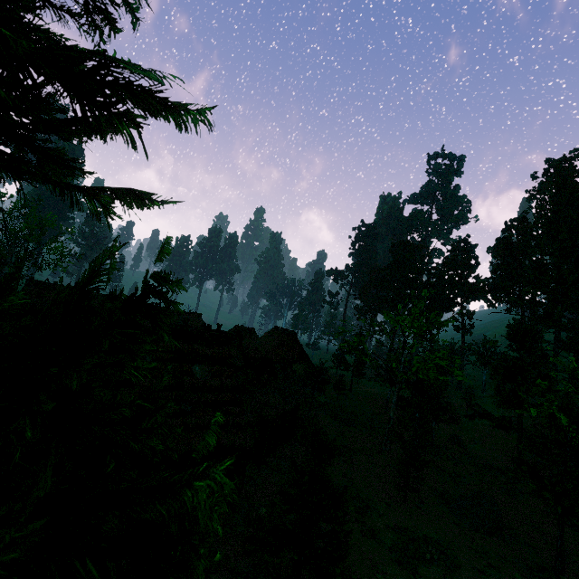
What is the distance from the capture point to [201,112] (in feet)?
4.85

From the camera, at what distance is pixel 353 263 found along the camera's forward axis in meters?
77.3

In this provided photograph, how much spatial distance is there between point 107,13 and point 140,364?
1.65 m

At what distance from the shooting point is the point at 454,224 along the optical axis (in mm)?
78312

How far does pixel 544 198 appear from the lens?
51.6 m

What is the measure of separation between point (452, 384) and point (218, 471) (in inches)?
2902

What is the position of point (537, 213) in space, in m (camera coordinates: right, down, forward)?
(43.51, -13.39, 50.72)

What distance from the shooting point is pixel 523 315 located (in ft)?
153

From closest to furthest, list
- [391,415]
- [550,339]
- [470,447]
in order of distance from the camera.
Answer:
1. [391,415]
2. [470,447]
3. [550,339]

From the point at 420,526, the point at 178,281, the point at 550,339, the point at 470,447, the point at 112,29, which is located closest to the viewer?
the point at 112,29

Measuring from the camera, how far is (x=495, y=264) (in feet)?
166

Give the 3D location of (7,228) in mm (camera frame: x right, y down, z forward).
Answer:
(-31272, -6776, 32125)

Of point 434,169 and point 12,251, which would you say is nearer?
point 12,251

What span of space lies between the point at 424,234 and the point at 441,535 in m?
70.0

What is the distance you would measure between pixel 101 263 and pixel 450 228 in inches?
3391

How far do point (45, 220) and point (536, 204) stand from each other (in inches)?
3050

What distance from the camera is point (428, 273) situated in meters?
60.4

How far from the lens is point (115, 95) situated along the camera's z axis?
1227 millimetres

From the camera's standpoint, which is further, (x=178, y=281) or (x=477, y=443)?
(x=477, y=443)

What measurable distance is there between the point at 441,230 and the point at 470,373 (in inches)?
1422

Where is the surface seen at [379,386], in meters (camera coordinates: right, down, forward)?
(17.55, 18.96, 56.44)

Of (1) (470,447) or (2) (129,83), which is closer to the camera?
(2) (129,83)

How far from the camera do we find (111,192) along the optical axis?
1.53 meters
